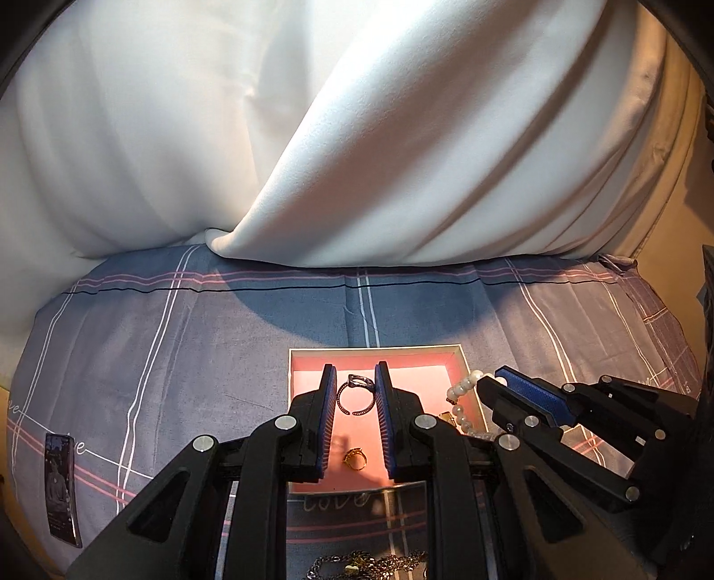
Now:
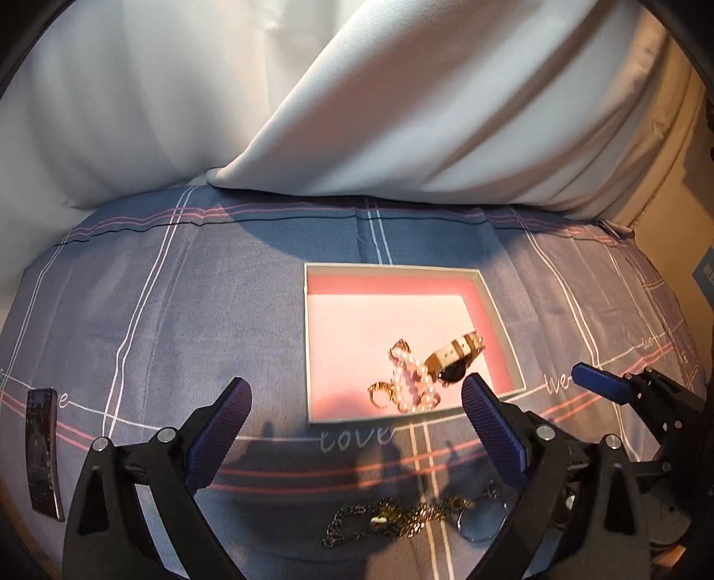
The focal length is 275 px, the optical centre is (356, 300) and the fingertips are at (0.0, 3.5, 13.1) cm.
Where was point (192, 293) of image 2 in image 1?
[193, 363]
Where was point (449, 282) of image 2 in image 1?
[430, 355]
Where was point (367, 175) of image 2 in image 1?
[355, 251]
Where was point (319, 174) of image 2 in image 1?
[309, 250]
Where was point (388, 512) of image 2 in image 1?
[360, 562]
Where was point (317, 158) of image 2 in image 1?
[306, 235]
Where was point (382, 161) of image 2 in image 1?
[368, 238]
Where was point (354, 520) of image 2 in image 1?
[330, 567]
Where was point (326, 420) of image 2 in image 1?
[303, 492]
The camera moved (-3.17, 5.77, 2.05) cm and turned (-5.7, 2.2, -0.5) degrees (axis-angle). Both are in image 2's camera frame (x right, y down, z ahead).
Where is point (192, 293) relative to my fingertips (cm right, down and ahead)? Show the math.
In image 1: (193, 363)
Lens distortion: too large to triangulate
Estimated depth ≈ 28.2 cm
Right of the camera ≈ -19.2 cm
Down from the camera ≈ -0.8 cm
Offset = (right, down, depth) - fingertips = (-19.2, -0.8, 28.2) - (0.0, 3.5, 13.1) = (-19.2, -4.3, 15.1) cm
Between the fingers? no
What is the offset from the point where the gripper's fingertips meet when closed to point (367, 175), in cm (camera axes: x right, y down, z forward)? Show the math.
In image 1: (355, 251)
Lens distortion: too large to triangulate
Estimated depth ≈ 30.4 cm
Right of the camera ≈ 1.4 cm
Down from the camera ≈ -15.0 cm
Offset = (right, down, depth) - fingertips = (1.4, -15.0, 30.4) - (0.0, 3.5, 13.1) = (1.4, -18.5, 17.3) cm
Between the fingers? no
